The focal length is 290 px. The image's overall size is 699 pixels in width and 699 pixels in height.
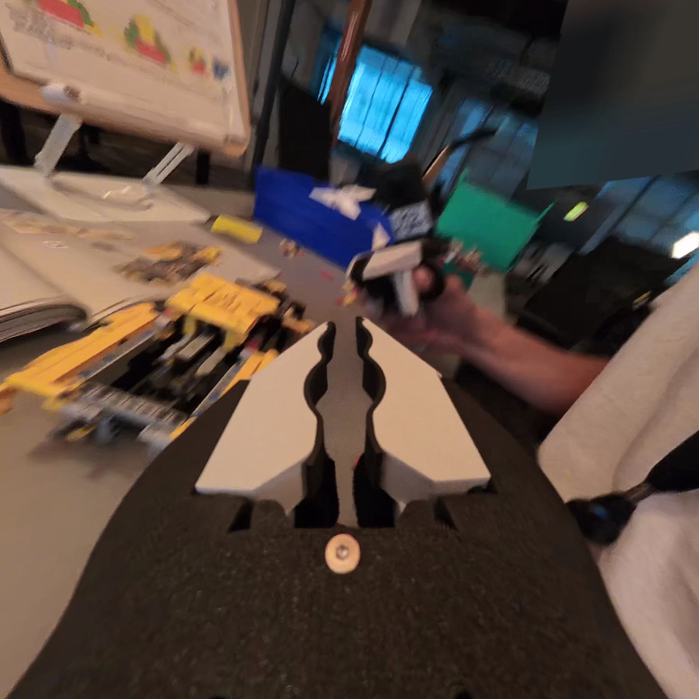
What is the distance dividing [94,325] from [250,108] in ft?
17.70

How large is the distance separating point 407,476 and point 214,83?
589 mm

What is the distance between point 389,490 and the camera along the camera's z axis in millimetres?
73

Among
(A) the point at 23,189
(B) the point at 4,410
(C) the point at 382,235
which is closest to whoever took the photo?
(B) the point at 4,410

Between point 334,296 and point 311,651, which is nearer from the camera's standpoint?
point 311,651

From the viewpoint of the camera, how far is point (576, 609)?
0.05 m

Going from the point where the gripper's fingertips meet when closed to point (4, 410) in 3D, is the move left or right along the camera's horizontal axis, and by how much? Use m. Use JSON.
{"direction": "left", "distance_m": 0.172}

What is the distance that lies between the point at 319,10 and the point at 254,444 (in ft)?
22.13

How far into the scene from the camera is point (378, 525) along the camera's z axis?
193mm

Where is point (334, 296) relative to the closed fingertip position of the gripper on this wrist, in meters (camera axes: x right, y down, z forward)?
(-0.024, -0.069, 0.311)

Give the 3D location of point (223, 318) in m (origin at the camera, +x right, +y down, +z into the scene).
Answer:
(-0.088, -0.021, 0.205)

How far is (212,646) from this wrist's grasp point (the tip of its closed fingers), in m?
0.13

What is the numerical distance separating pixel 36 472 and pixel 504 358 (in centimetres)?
40.8

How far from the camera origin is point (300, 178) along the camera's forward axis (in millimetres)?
706

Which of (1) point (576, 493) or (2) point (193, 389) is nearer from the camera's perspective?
(2) point (193, 389)

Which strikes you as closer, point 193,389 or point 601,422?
point 193,389

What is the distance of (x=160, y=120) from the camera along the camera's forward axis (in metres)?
0.36

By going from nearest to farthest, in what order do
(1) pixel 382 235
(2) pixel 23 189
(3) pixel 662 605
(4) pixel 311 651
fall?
(4) pixel 311 651
(3) pixel 662 605
(2) pixel 23 189
(1) pixel 382 235

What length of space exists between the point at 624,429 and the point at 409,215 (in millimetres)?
284

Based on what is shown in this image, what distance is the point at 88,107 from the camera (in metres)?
0.30

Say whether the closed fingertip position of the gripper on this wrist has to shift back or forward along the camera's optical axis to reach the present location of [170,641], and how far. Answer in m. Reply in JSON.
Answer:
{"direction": "back", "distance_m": 0.112}

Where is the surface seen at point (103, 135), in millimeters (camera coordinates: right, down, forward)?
(-2172, -1892, 2590)

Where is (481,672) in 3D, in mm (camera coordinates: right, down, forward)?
(17, 42, 38)

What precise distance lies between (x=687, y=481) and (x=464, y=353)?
0.21 metres

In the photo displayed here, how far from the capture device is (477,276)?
1.05 metres

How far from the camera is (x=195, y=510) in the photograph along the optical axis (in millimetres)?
60

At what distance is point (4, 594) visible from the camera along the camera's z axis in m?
0.12
